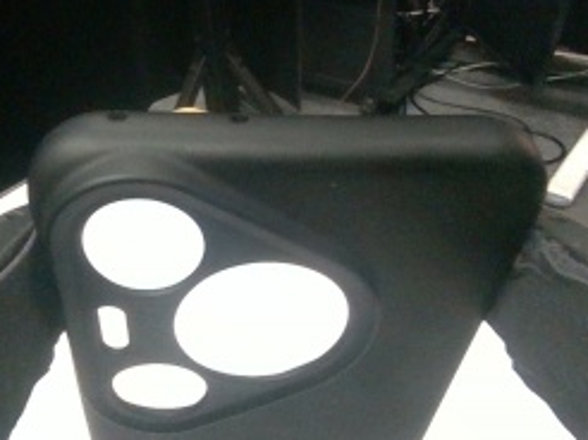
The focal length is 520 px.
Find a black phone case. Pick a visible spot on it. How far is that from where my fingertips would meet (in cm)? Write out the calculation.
Where the fingertips would meet: pixel (262, 230), depth ≈ 11.2 cm
Black phone case: pixel (278, 309), depth ≈ 8.3 cm
Ahead = object depth - fingertip depth = 8.3 - 11.2 = -2.9 cm
Right of the fingertips ≈ 0.0 cm
Down from the fingertips ≈ 1.1 cm
Straight-line distance = √(ahead² + right² + down²) = √((-2.9)² + 0.0² + 1.1²) = 3.1 cm
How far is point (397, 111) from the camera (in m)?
1.731
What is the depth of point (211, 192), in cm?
7.2
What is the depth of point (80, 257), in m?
0.078
